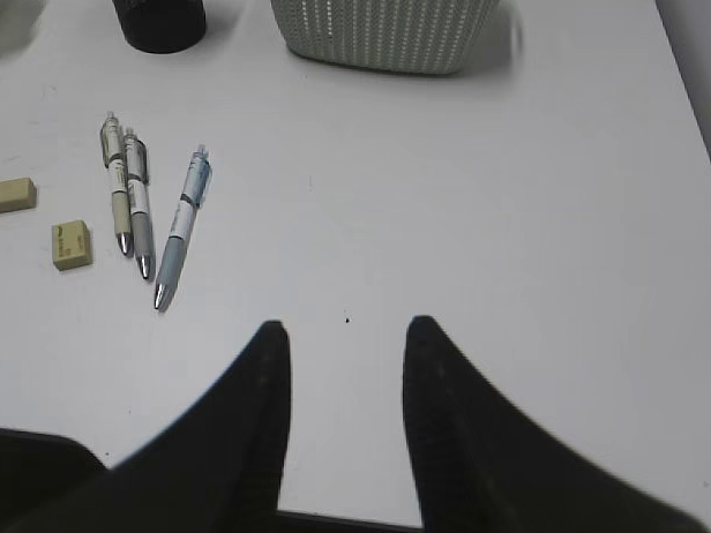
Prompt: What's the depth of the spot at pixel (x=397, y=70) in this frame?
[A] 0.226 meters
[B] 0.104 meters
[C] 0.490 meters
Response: [C] 0.490 meters

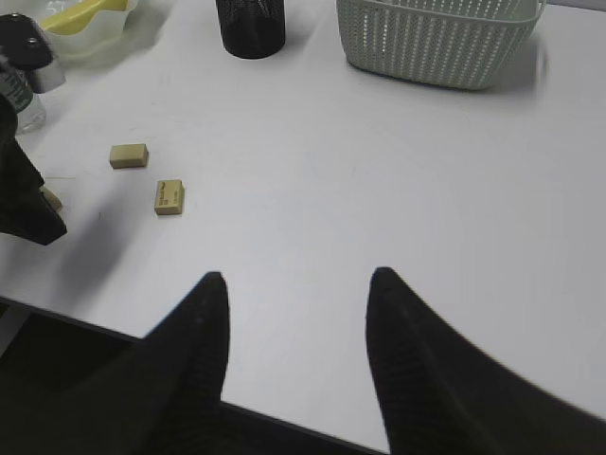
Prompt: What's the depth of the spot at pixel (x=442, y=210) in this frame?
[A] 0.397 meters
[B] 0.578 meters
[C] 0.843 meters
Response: [A] 0.397 meters

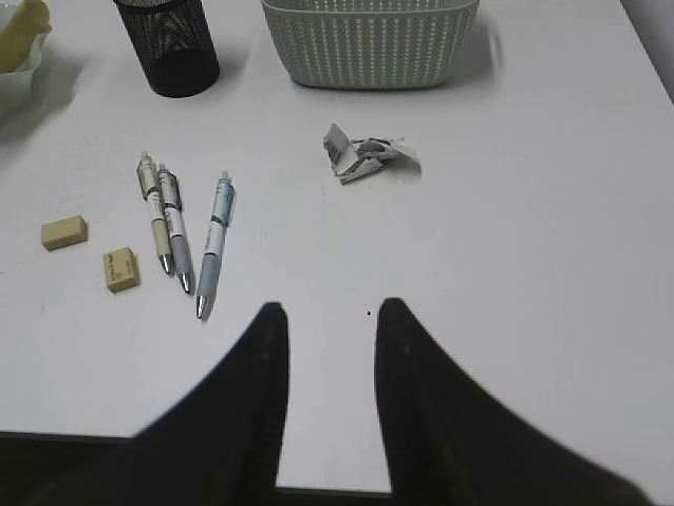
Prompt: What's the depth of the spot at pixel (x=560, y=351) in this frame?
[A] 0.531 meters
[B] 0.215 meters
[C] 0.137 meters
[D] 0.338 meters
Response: [D] 0.338 meters

